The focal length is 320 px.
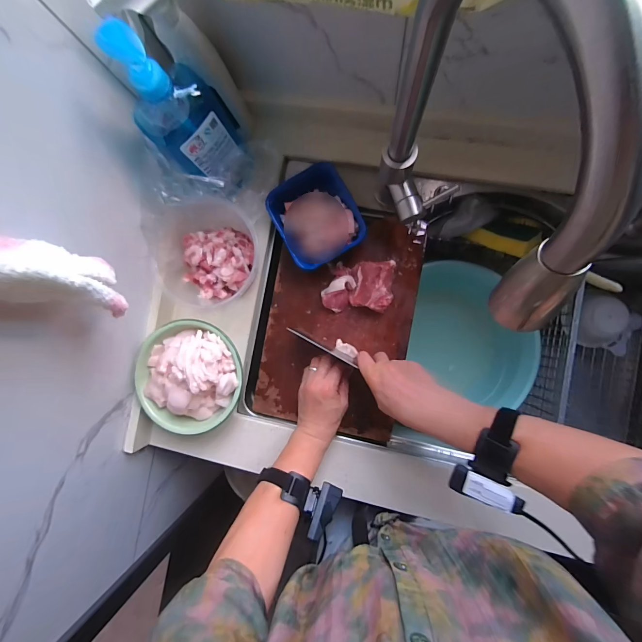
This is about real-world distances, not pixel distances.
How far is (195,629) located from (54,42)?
562 mm

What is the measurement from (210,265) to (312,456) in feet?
1.085

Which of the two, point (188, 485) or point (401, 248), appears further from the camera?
point (188, 485)

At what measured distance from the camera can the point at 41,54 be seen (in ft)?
1.002

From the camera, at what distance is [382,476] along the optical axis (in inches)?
20.33

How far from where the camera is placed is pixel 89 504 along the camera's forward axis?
0.480m

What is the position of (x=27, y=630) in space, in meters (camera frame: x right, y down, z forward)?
(-0.385, 0.406, 0.416)

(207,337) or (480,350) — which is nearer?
(207,337)

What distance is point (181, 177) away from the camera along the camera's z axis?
445 millimetres

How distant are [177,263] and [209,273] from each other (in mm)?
63

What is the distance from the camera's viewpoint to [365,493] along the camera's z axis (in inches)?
20.17

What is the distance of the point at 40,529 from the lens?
403mm

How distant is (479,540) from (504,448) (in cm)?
8.8

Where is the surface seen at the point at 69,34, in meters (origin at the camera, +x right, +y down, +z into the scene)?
(-0.257, -0.292, 0.323)

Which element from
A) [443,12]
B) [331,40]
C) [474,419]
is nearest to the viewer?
[443,12]

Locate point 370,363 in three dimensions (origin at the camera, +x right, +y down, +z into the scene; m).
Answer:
(0.069, 0.059, 0.444)

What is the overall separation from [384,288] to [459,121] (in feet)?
0.927

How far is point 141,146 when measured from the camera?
1.417 feet

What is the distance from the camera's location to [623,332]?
0.618m

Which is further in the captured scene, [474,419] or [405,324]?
[405,324]

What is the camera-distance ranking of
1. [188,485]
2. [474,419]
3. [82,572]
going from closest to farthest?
[474,419], [82,572], [188,485]

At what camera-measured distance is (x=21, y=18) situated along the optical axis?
0.285 meters

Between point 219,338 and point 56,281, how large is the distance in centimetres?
22.8
